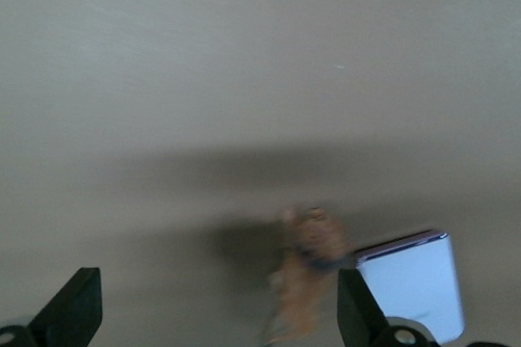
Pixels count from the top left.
[request] I want to know how far the phone is from the camera. A rough figure will do.
[reply] Roughly 0.31 metres
[request] How far across, left or right, is the phone from the jaws? A rough figure will do.
[reply] Right: 0.14 metres
